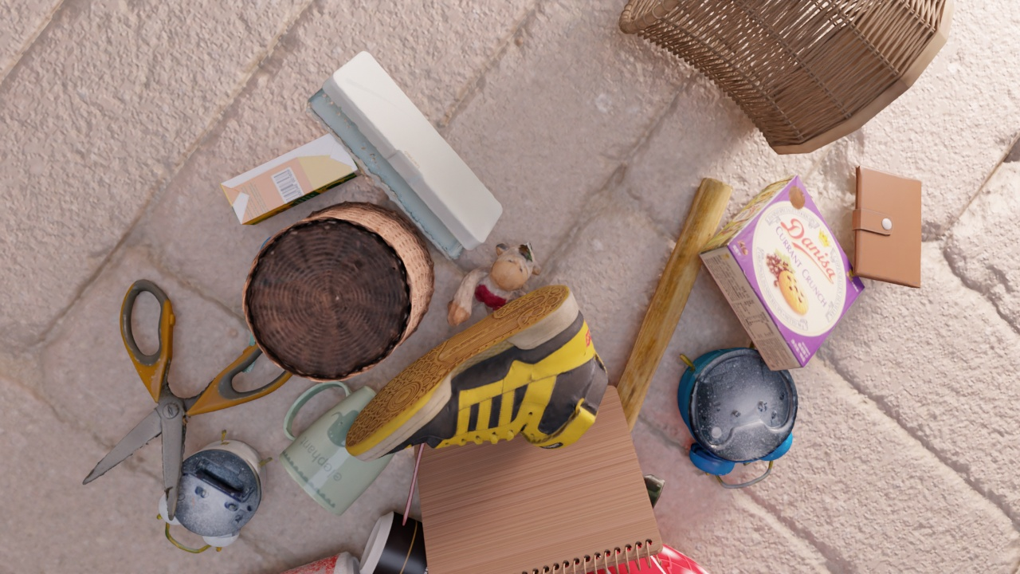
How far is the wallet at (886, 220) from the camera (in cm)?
77.1
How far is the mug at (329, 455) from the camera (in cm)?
70.2
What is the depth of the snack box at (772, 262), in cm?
73.3
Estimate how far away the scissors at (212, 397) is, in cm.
67.5
